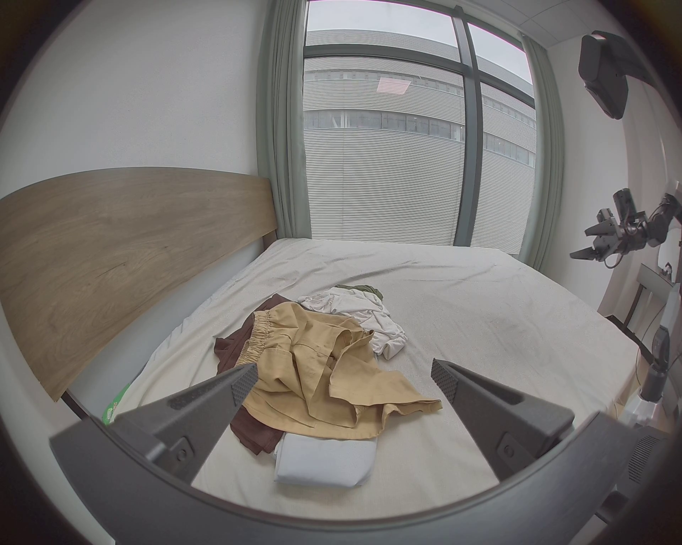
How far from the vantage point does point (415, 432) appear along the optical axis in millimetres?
244

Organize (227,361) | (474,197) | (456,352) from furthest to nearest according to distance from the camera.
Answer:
1. (474,197)
2. (456,352)
3. (227,361)

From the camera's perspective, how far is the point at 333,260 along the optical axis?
96.3 centimetres

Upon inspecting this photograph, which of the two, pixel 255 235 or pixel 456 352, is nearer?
pixel 456 352

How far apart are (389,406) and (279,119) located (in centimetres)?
156.3

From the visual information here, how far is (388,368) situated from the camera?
38.4 cm

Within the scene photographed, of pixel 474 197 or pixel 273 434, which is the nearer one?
pixel 273 434

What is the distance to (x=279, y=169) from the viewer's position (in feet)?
3.818

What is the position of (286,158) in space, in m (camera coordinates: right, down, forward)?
(-0.380, -0.803, 1.134)

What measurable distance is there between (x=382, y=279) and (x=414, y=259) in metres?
0.357

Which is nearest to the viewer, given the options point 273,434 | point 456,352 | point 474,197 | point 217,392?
point 217,392

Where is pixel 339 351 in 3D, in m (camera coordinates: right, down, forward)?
(-0.002, 0.149, 0.333)

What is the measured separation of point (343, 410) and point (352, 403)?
0.070 ft

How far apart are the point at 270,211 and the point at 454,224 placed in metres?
1.553

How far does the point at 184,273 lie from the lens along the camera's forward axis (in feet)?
1.679

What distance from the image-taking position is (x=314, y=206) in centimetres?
142.7

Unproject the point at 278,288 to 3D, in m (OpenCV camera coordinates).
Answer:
(-0.238, 0.060, 0.687)

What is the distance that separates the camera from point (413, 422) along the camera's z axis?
0.263 m

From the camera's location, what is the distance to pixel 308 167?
1316 mm

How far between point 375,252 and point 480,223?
109.7 cm

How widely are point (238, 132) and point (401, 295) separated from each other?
1.268m

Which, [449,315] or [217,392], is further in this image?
[449,315]

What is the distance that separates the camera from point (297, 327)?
1.097ft
